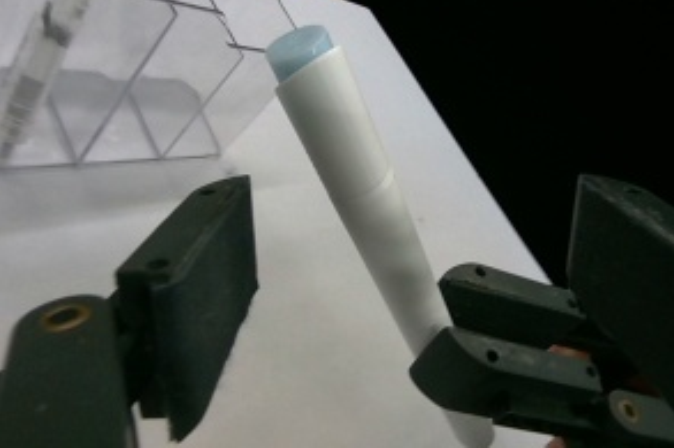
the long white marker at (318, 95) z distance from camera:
7.7 centimeters
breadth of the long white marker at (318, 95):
1.2 centimeters
